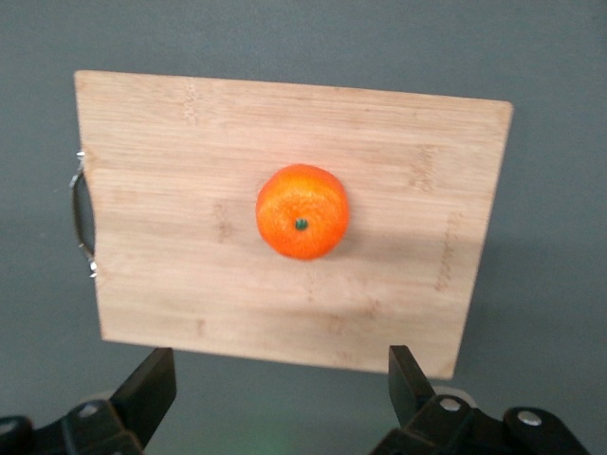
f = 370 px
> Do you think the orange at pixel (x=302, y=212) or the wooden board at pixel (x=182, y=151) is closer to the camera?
the orange
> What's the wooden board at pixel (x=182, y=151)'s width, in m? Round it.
0.32 m
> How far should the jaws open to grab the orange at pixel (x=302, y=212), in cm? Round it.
6 cm
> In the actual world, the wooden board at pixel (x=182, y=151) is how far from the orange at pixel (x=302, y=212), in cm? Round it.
12 cm
